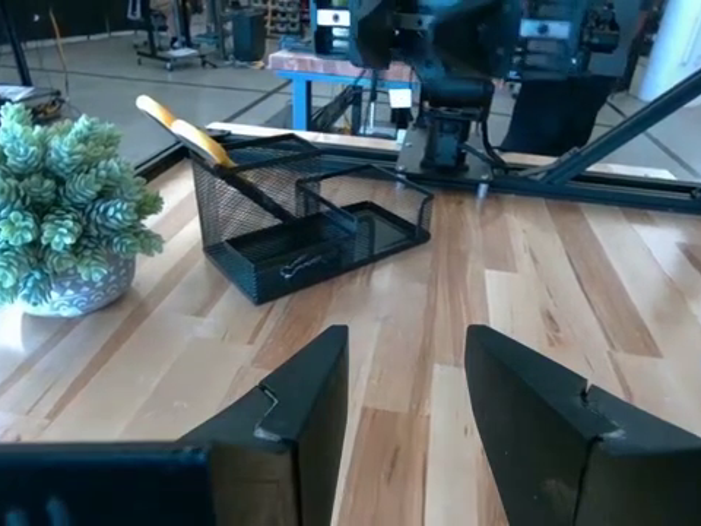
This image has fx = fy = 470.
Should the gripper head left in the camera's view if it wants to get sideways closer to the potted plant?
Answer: Yes.
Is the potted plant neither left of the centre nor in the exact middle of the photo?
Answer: No.
